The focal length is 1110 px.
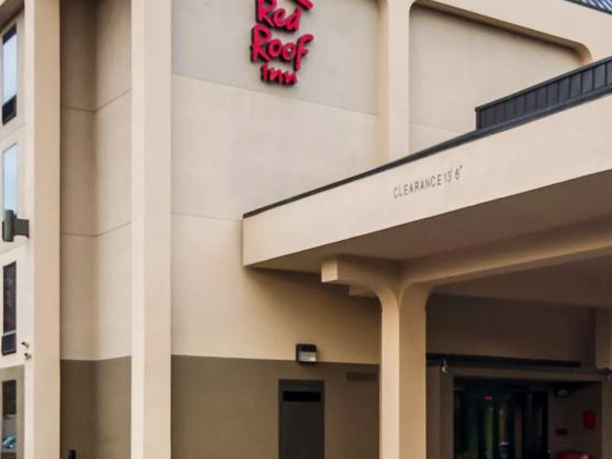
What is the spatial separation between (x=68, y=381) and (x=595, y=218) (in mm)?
11133

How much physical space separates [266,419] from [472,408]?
6.11 m

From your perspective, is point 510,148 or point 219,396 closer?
point 510,148

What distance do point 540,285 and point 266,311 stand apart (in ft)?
18.3

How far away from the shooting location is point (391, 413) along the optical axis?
68.1 feet

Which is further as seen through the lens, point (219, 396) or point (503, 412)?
point (503, 412)

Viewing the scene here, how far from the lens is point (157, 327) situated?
20.1 m

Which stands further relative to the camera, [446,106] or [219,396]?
[446,106]

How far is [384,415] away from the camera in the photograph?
21.0 meters

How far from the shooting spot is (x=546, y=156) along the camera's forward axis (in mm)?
14452

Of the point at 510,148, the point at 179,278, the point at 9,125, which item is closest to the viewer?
the point at 510,148

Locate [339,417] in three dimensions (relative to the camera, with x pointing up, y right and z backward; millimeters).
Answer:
(-3825, 689, -22700)

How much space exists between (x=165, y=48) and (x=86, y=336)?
6136mm

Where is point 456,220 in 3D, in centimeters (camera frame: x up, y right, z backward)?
(13, 229, -1686)

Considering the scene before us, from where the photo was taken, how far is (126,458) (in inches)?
819

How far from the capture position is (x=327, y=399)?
887 inches

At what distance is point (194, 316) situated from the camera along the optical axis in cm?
2082

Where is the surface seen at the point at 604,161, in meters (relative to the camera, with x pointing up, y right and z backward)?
(0.83, 3.66, -13.55)

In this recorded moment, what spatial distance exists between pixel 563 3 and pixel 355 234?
12004 mm

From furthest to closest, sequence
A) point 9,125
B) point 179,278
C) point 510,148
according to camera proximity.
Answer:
point 9,125 → point 179,278 → point 510,148

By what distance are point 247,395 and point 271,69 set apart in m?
6.52

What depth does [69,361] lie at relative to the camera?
72.9 ft

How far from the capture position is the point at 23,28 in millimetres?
24042
